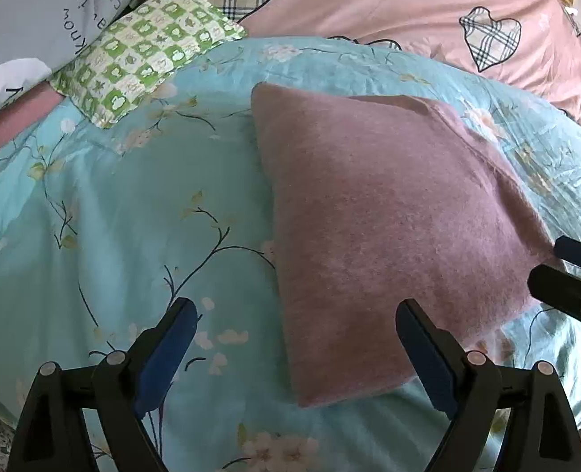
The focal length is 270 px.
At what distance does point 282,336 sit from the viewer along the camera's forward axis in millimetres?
157

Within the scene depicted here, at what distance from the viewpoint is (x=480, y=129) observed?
0.355m

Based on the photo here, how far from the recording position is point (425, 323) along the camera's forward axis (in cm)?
8.9

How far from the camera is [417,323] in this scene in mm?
90

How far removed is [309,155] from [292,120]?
0.047m

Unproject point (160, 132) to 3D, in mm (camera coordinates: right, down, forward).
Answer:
(-165, -128, 302)

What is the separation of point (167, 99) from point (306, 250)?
362 millimetres

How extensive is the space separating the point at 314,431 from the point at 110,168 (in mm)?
317

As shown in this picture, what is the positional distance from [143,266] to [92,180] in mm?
156

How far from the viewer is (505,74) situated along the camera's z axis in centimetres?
44.6

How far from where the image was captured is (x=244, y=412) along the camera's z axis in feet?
0.426

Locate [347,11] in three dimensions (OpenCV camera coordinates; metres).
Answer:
(0.114, -0.457, 0.415)

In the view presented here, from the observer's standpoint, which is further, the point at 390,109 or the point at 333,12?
the point at 333,12

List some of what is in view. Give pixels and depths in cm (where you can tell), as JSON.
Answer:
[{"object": "green checked pillow", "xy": [146, 46], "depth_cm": 34.9}, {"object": "mauve knit garment", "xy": [382, 211], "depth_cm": 14.9}, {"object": "grey printed quilt", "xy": [26, 24]}, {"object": "teal floral bedspread", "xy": [123, 216], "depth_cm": 21.2}]

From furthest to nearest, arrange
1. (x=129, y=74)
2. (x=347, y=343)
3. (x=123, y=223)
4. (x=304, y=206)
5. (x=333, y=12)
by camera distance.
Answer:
(x=333, y=12)
(x=129, y=74)
(x=123, y=223)
(x=304, y=206)
(x=347, y=343)

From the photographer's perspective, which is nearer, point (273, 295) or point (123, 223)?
point (273, 295)

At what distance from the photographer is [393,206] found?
0.494ft

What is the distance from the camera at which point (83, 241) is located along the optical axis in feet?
0.598
